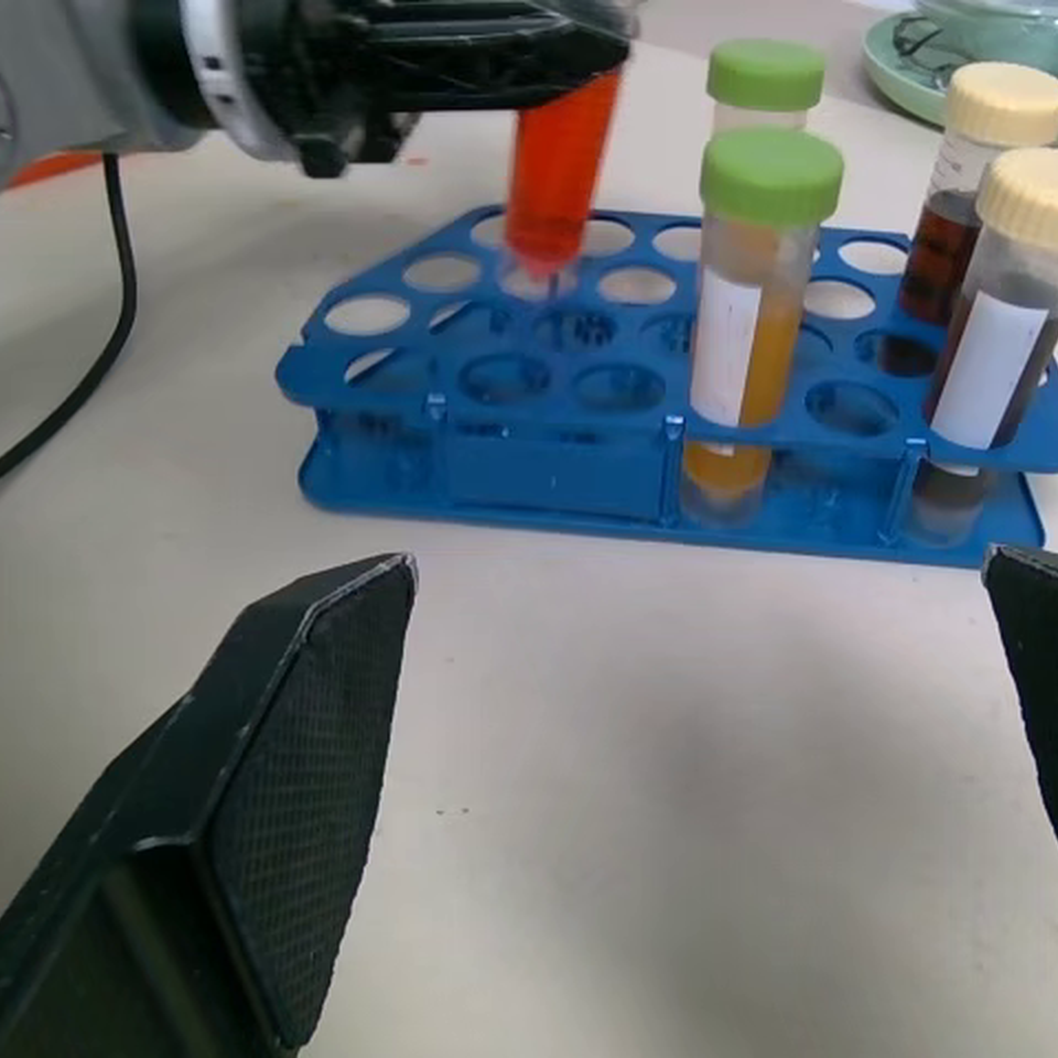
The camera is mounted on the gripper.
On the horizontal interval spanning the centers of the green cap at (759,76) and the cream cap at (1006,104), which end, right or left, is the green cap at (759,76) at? left
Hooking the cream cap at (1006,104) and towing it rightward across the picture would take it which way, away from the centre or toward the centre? away from the centre
